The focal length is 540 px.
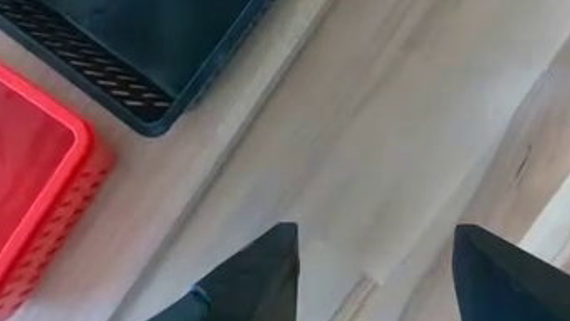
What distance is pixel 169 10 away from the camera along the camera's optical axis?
0.28 m

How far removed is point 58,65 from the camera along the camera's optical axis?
226mm

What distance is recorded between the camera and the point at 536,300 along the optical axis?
2.74 inches

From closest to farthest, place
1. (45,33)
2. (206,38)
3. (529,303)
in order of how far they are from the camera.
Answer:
(529,303)
(45,33)
(206,38)

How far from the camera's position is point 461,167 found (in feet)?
0.91

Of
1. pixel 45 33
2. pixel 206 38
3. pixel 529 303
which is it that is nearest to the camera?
pixel 529 303

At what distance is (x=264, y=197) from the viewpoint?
290mm

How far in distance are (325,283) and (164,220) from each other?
0.09 metres

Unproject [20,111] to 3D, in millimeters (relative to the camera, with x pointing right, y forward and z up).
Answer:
(-137, 294, 26)

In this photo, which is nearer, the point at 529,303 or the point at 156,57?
the point at 529,303

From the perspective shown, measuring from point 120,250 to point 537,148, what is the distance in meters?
0.23

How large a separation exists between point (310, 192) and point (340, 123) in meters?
0.04

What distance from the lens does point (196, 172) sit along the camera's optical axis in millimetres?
296

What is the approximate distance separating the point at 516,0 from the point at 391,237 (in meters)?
0.14

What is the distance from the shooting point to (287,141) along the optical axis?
0.29 m

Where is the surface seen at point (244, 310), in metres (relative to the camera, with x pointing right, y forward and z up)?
(-0.005, 0.069, -0.019)

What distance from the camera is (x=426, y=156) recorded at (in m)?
0.28

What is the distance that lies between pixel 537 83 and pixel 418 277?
122mm

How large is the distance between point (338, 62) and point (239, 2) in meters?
0.06

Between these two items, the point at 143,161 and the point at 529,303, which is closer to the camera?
the point at 529,303

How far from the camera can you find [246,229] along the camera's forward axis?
0.952 ft

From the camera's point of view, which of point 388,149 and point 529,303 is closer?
point 529,303

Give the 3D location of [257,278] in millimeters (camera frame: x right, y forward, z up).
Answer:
(-4, 79, -17)
